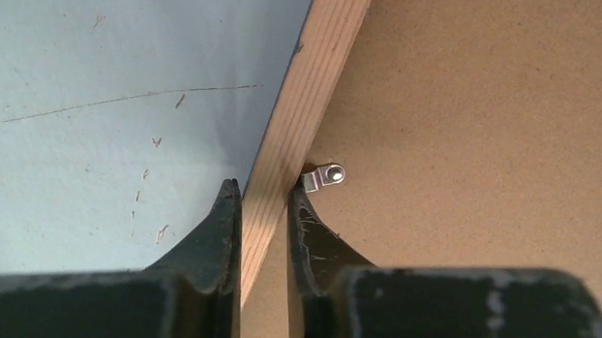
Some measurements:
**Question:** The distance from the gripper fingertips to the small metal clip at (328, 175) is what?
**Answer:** 22 millimetres.

